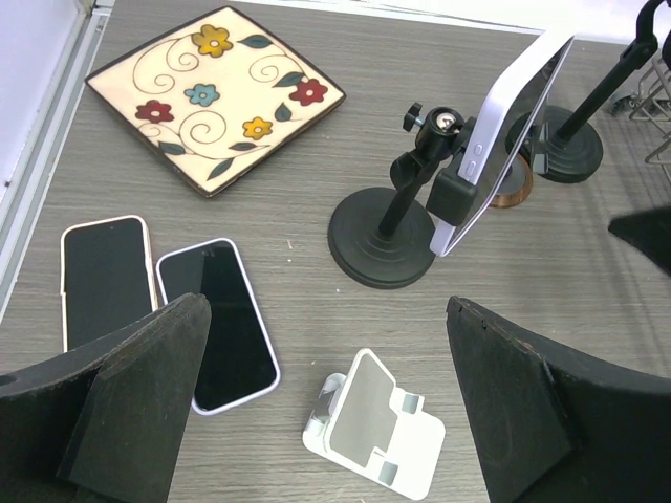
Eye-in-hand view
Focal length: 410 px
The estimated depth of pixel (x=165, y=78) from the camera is 46.7 centimetres.
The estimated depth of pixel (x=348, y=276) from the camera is 40.3 centimetres.
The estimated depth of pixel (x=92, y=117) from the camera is 44.5 centimetres.
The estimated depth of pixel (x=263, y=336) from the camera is 35.8 centimetres.
